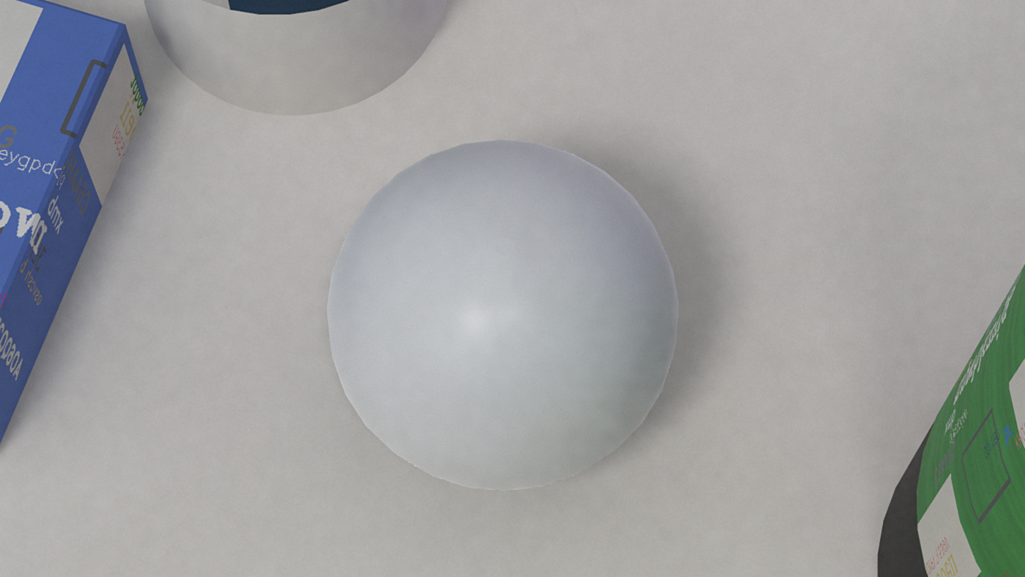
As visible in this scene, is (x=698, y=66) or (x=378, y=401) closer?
(x=378, y=401)

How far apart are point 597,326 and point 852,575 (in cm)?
7.6

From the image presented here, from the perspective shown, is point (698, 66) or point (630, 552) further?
point (698, 66)

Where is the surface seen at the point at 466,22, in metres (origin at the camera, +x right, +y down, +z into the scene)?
(-0.009, -0.052, 0.444)

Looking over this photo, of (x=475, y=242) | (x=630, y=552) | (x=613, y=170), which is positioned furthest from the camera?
(x=613, y=170)

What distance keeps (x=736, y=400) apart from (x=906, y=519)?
4.9cm

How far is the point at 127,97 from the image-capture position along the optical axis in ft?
1.386

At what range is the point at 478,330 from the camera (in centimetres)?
35.9

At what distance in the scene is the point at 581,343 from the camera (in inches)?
14.24

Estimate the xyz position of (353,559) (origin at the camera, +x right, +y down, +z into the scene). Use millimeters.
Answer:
(-28, 48, 403)

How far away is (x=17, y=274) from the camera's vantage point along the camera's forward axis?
0.391 meters

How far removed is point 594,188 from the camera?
1.225 ft

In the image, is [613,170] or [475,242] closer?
[475,242]

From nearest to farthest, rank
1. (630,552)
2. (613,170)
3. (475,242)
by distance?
1. (475,242)
2. (630,552)
3. (613,170)

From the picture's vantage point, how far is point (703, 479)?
0.409 metres

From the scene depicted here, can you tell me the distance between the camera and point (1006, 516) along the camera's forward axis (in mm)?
314

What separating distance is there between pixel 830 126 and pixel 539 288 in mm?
101

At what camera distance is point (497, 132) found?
17.11 inches

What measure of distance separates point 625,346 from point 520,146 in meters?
0.039

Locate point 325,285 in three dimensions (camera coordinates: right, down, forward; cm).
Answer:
(-3.5, 0.0, 42.3)

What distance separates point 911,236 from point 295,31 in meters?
0.122

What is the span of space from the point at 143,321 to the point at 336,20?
0.220 feet

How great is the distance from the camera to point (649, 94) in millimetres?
438
